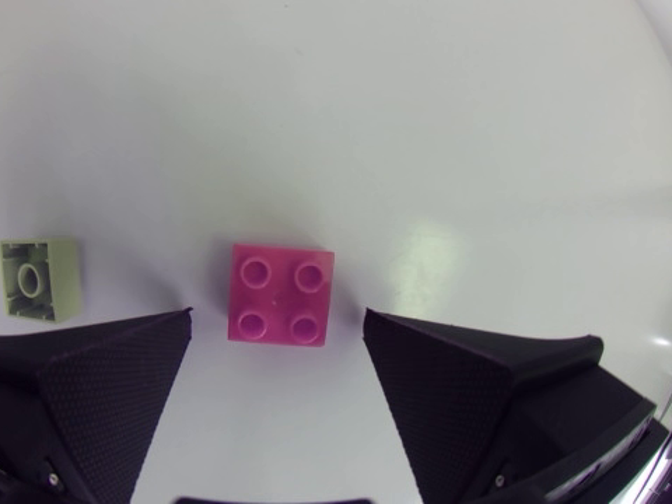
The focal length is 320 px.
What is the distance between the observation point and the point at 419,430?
7.2 centimetres

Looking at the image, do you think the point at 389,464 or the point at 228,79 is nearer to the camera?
the point at 228,79

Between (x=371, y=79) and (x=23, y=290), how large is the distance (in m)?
0.163

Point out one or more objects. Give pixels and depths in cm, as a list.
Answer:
- pink brick (282, 293): 9.7 cm

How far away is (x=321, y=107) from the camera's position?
4.46 inches

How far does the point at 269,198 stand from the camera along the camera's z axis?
11.2cm

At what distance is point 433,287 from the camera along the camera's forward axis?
128 millimetres

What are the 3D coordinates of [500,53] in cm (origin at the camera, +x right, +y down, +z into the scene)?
(9.3, -10.1, 12.8)

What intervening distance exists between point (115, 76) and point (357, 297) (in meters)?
0.137

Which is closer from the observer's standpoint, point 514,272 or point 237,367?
point 237,367

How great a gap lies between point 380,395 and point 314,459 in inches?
1.73

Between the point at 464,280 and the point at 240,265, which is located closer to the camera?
the point at 240,265

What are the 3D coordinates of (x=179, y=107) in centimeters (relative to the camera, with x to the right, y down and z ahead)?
(-5.8, -5.6, 10.3)

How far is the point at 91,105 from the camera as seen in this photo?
0.094m

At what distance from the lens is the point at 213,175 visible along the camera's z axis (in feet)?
0.353

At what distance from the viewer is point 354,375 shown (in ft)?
0.409

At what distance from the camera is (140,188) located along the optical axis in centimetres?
10.2

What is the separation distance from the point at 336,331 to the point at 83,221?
0.112m
